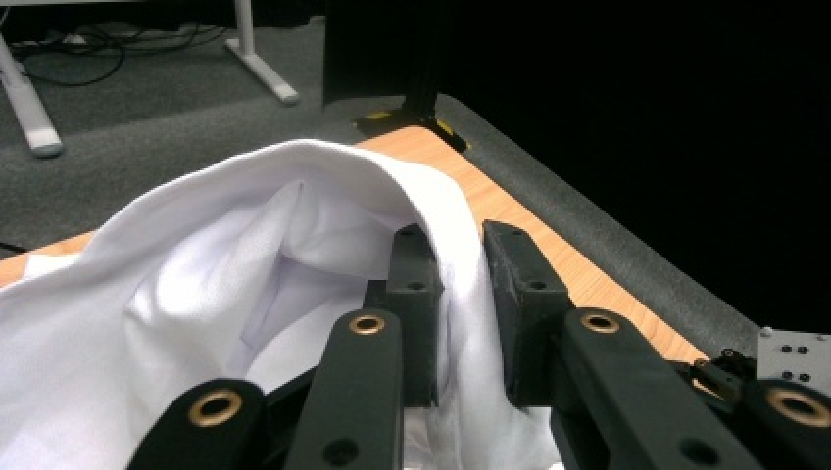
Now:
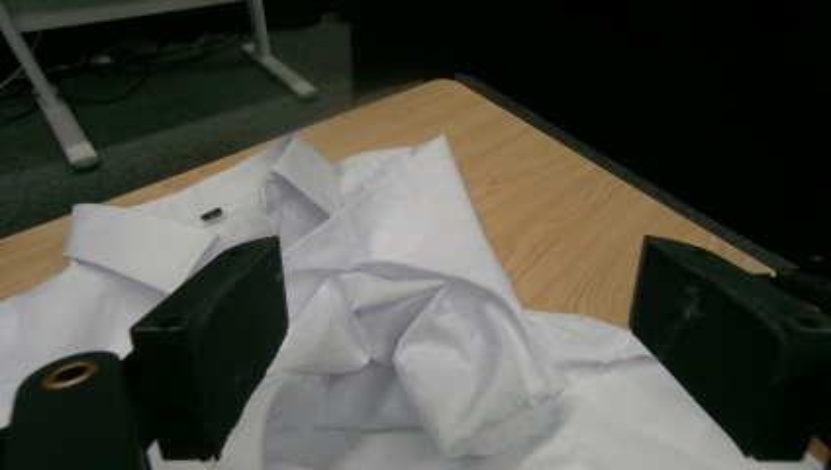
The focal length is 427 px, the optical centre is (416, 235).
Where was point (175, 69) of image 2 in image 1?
[153, 57]
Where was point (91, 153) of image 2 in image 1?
[54, 140]
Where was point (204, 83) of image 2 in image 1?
[183, 75]
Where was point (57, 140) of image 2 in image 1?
[18, 121]
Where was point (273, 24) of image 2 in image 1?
[260, 22]
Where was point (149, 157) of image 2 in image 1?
[118, 149]
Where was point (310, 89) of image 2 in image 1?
[292, 93]
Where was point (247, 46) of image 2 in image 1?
[232, 41]
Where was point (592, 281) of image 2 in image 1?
hidden
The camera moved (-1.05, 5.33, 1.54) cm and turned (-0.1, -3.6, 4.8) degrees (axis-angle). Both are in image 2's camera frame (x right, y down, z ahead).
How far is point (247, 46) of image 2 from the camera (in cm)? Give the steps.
Match in image 1: (232, 41)
Lens distortion: small
Without the rotation = (232, 41) rotated by (0.1, 3.6, -4.8) degrees = (248, 60)
Shift in y = 60 - 46 = 14 px
Pixels from centre = 60 - 235 = -175 px
Depth = (focal length * move down - pixels from centre * move ahead) / shift = (427 * 5.33 - (-175) * 1.54) / 14 = (2275.91 - (-269.5)) / 14 = 2545.41 / 14 = 181.8 cm
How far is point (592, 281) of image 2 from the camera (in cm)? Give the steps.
Match in image 1: hidden, so can't triangulate
Depth by eye ~ 33.5 cm
